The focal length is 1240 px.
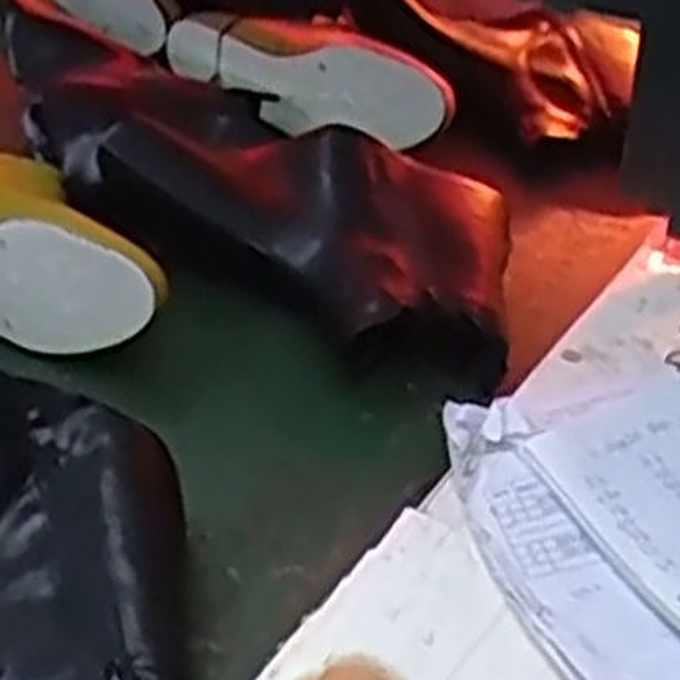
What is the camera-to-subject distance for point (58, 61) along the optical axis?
0.92 metres

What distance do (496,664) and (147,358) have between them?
0.30 meters

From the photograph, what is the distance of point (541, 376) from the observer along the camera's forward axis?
677mm

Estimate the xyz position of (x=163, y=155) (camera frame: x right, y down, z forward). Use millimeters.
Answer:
(-112, -118, 801)

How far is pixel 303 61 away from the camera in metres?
0.91

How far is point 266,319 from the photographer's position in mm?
769

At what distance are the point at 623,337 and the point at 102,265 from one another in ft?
0.98

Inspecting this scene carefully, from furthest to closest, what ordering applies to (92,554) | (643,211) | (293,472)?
(643,211), (293,472), (92,554)

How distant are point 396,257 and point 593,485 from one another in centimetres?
20.1

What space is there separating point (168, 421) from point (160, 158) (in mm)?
175

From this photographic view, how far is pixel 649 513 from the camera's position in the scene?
599 millimetres

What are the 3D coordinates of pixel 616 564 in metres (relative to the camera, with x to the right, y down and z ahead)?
(0.132, 0.107, 0.583)

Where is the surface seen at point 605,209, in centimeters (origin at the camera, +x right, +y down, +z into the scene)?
(18.3, -9.0, 84.2)

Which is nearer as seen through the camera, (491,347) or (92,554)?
(92,554)

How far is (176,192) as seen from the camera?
789 millimetres

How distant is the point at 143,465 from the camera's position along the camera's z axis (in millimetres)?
604

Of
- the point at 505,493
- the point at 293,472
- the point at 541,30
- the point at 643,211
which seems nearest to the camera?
the point at 505,493

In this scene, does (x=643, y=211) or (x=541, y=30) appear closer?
(x=643, y=211)

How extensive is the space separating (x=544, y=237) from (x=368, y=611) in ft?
1.19

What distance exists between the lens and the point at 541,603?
56.8cm

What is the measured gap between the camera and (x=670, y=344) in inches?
27.38

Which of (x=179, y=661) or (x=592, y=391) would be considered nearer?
(x=179, y=661)

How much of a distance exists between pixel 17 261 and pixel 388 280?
21.4 cm
